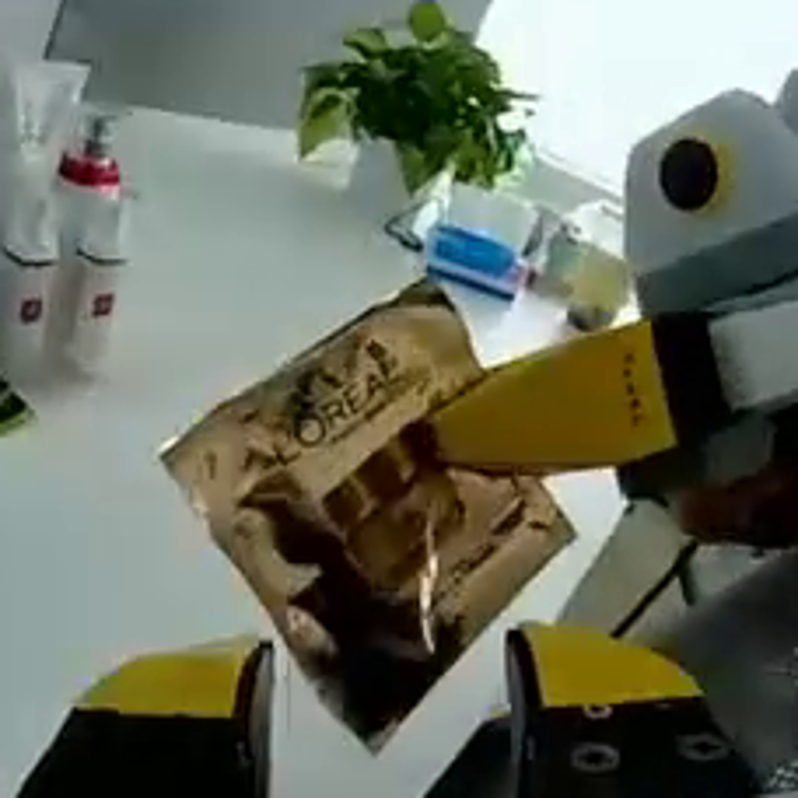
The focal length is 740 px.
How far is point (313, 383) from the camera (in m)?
0.12
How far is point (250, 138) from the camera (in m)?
1.48
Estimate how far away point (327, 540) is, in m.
0.11
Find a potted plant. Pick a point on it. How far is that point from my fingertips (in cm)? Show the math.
Where the fingertips would meet: at (361, 588), depth ≈ 12.4 cm
Potted plant: at (425, 99), depth ≈ 112.3 cm
Ahead = object depth - fingertip depth = 112.3 - 12.4 = 99.9 cm
Right of the fingertips ≈ 7.9 cm
Down from the fingertips ≈ -36.6 cm
Total distance = √(ahead² + right² + down²) = √(99.9² + 7.9² + (-36.6)²) = 106.7 cm
